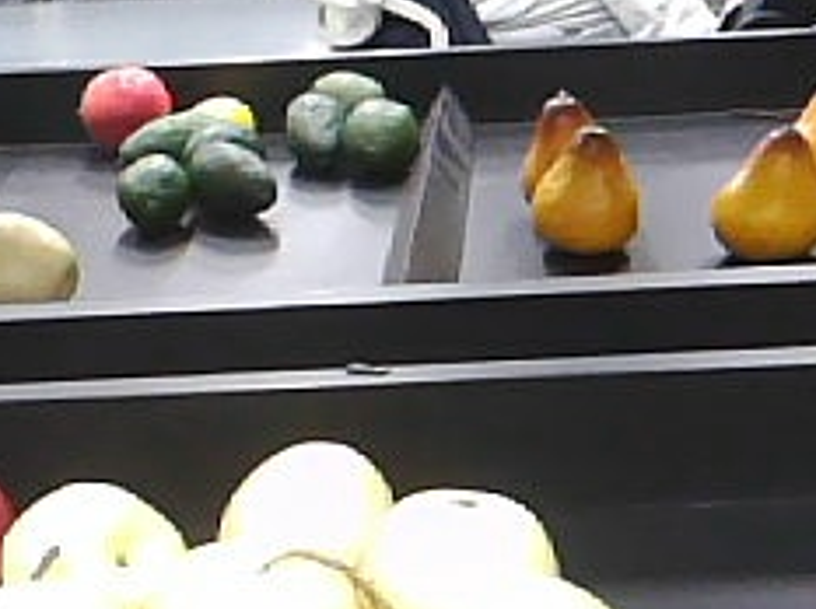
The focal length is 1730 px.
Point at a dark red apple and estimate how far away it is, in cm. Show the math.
Position in the image: (120, 99)
Opposite edges: (84, 127), (155, 76)
Size in pixels = √((155 − 84)² + (127 − 76)²) = 87 px
Physical size ≈ 7.8 cm
Distance from the camera = focal length × physical size / size in pixels = 1730 × 7.8 / 87 = 155.1 cm
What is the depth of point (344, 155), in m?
1.435
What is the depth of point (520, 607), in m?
0.594
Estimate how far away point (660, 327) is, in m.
0.914
